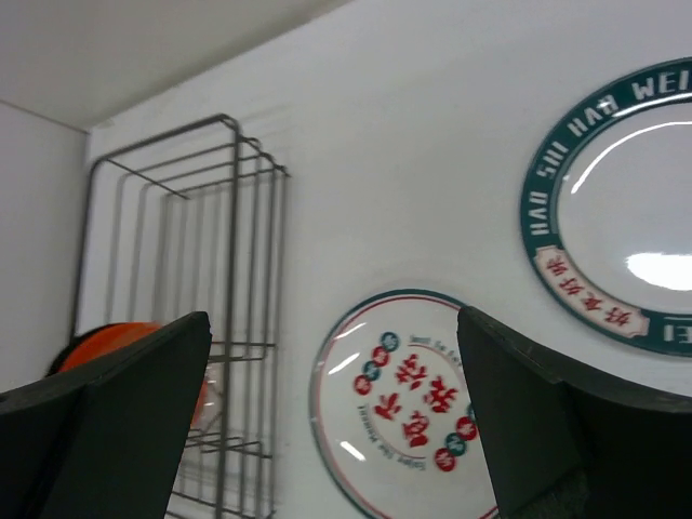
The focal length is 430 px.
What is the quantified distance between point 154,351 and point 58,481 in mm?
37

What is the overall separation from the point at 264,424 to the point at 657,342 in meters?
0.361

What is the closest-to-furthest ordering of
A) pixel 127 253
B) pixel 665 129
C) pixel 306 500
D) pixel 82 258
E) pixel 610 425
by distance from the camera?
pixel 610 425 → pixel 665 129 → pixel 306 500 → pixel 82 258 → pixel 127 253

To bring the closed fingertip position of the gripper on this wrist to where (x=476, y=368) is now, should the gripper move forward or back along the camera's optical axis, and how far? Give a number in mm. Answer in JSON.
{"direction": "back", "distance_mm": 22}

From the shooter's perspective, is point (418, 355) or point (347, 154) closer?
point (418, 355)

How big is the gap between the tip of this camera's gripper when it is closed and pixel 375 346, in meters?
0.252

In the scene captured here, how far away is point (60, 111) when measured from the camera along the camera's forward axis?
711 mm

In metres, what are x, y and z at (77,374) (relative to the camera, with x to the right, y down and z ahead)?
(-0.057, 0.024, 0.090)

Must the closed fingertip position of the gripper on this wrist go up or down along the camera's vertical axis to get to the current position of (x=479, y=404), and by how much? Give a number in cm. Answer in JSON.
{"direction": "down", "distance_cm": 2.2}

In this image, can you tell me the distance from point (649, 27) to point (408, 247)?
25.0 cm

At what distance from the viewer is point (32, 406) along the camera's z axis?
7.0 centimetres

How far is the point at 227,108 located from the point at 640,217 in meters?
0.482

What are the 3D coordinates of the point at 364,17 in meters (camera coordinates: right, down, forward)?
(0.019, -0.269, 0.465)

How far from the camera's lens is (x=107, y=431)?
8.5 cm

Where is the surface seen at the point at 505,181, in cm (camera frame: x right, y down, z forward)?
(13.3, -6.9, 35.9)

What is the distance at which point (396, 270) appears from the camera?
39.9 cm

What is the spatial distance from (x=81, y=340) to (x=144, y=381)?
0.420 meters

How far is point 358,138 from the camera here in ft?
1.457

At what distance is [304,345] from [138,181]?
1.309ft

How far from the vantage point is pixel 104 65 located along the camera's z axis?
23.35 inches

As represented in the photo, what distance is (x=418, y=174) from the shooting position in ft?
1.318

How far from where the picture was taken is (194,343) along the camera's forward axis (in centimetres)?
13.3

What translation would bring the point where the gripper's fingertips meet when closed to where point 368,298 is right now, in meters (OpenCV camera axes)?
(0.024, 0.016, 0.261)

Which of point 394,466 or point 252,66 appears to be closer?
point 394,466

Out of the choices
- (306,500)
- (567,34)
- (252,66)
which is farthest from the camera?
(252,66)

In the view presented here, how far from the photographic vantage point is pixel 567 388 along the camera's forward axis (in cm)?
7.7

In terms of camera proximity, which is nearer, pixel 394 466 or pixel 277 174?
pixel 394 466
